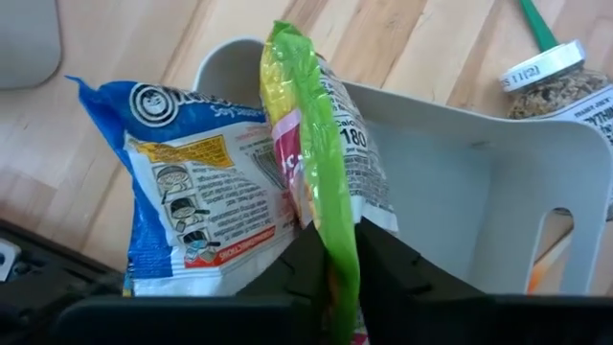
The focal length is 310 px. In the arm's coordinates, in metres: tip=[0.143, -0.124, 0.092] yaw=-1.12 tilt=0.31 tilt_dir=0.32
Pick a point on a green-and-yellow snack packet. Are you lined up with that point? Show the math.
Green-and-yellow snack packet: at (311, 144)
Where the gripper would land: (337, 229)
Gap right in the image ≈ -0.011 m
Gap up in the image ≈ 0.028 m
Image right, in the arm's axes = (cos(yaw), sin(yaw)) = (cos(-1.12), sin(-1.12)) = (0.436, -0.900)
Image up, in the arm's axes = (-sin(yaw), cos(yaw)) = (0.900, 0.436)
Move = gap right × image right + gap up × image up = -0.011 × (0.436, -0.900) + 0.028 × (0.900, 0.436) = (0.020, 0.022) m
Target = tip + move = (0.143, -0.124) + (0.020, 0.022) = (0.163, -0.102) m
Length of the move = √(0.020² + 0.022²) = 0.030 m
Lined up (within 0.02 m)? 0.030 ≥ 0.02, so no
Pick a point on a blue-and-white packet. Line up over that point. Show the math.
Blue-and-white packet: at (187, 202)
Where the gripper would land: (337, 229)
Gap right in the image ≈ -0.049 m
Gap up in the image ≈ 0.011 m
Image right, in the arm's axes = (cos(yaw), sin(yaw)) = (cos(-1.12), sin(-1.12)) = (0.436, -0.900)
Image up, in the arm's axes = (-sin(yaw), cos(yaw)) = (0.900, 0.436)
Move = gap right × image right + gap up × image up = -0.049 × (0.436, -0.900) + 0.011 × (0.900, 0.436) = (-0.011, 0.049) m
Target = tip + move = (0.143, -0.124) + (-0.011, 0.049) = (0.132, -0.075) m
Length of the move = √((-0.011)² + 0.049²) = 0.050 m
Lined up to begin with (within 0.02 m)? 0.050 ≥ 0.02, so no
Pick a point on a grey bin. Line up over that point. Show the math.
Grey bin: at (498, 193)
Where the gripper would land: (337, 229)
Gap right in the image ≈ 0.126 m
Gap up in the image ≈ 0.003 m
Image right, in the arm's axes = (cos(yaw), sin(yaw)) = (cos(-1.12), sin(-1.12)) = (0.436, -0.900)
Image up, in the arm's axes = (-sin(yaw), cos(yaw)) = (0.900, 0.436)
Move = gap right × image right + gap up × image up = 0.126 × (0.436, -0.900) + 0.003 × (0.900, 0.436) = (0.058, -0.112) m
Target = tip + move = (0.143, -0.124) + (0.058, -0.112) = (0.201, -0.236) m
Length of the move = √(0.058² + (-0.112)²) = 0.126 m
Lined up to begin with (within 0.02 m)? 0.126 ≥ 0.02, so no
